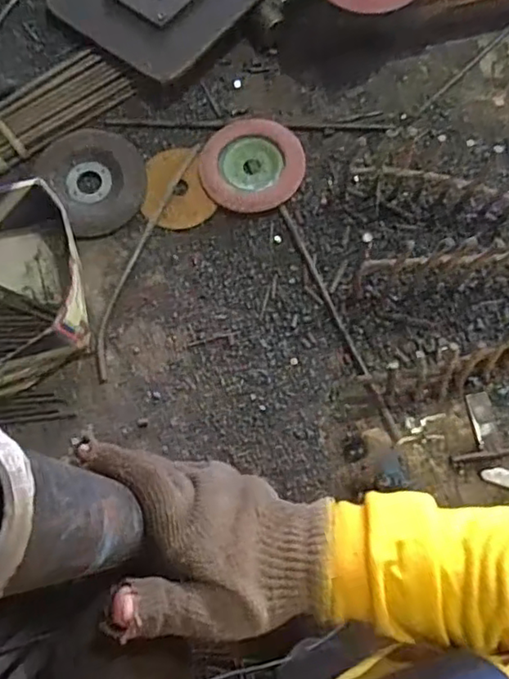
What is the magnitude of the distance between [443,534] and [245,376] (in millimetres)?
193

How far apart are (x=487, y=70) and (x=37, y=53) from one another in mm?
416

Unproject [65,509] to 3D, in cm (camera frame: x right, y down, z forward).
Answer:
(-6.5, 5.8, 20.8)

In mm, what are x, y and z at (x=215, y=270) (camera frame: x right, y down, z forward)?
(-33, -58, 501)

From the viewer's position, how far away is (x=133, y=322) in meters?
0.489

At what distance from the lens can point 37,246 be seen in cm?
49.3

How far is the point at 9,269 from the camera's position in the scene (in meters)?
0.488

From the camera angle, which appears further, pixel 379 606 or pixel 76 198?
pixel 76 198

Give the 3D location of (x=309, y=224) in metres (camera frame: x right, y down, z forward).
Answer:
(0.047, -0.098, 0.508)

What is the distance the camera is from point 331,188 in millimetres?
517

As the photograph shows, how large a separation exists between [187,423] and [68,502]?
0.258 m

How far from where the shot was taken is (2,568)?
160mm

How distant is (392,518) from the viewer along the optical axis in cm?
35.3

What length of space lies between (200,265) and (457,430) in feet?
0.792

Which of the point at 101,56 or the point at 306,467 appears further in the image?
the point at 101,56

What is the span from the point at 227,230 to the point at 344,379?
0.159 m

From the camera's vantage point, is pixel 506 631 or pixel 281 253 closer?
pixel 506 631

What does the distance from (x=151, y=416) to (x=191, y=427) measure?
3.2 cm

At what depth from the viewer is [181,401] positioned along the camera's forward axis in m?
0.473

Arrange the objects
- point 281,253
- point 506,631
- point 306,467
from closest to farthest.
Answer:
point 506,631 → point 306,467 → point 281,253

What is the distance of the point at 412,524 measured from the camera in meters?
0.347

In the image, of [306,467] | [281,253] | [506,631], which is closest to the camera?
[506,631]

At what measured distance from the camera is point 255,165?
51.6 cm
